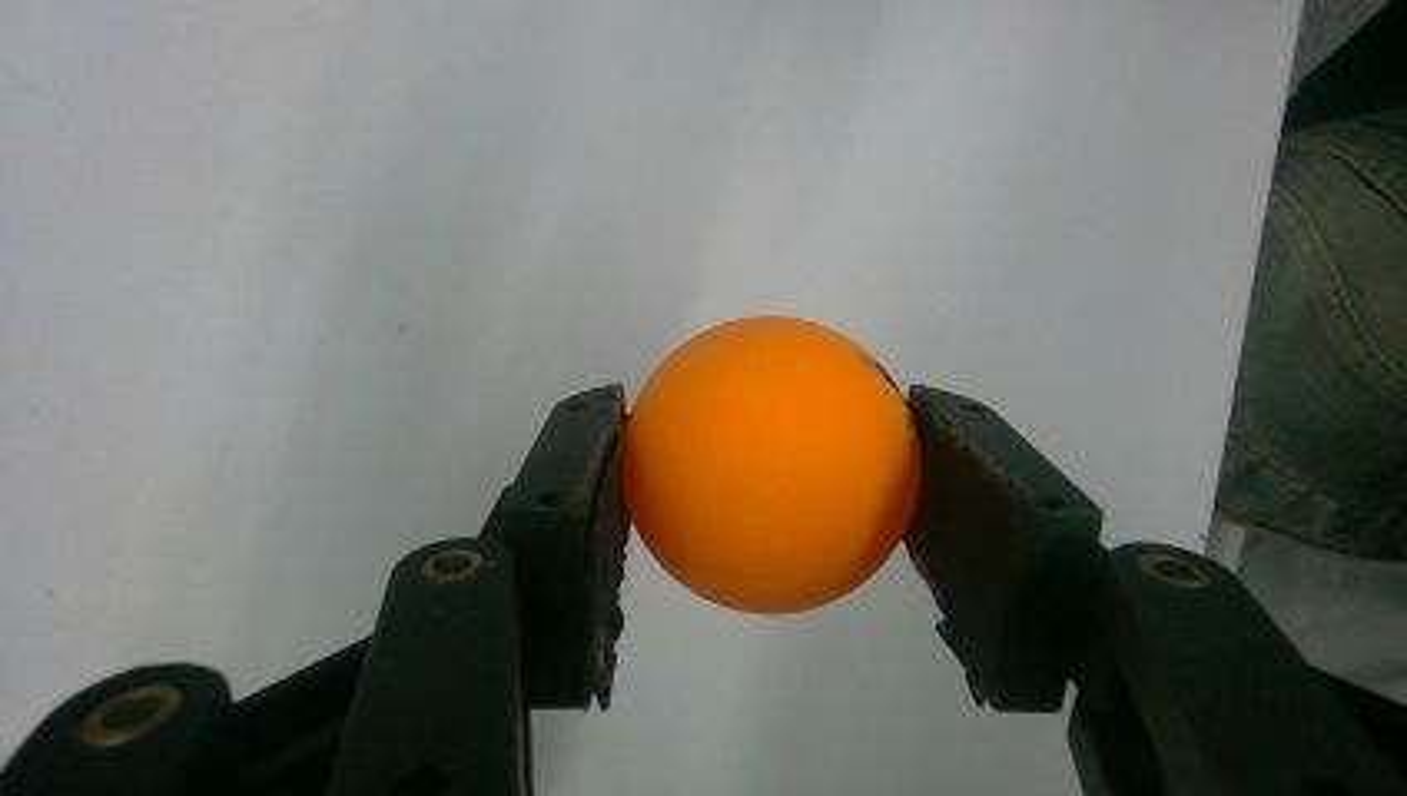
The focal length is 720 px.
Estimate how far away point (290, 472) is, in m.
0.220
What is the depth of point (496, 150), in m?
0.228
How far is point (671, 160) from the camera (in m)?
0.229
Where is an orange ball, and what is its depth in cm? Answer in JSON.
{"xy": [768, 469], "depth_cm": 7.6}
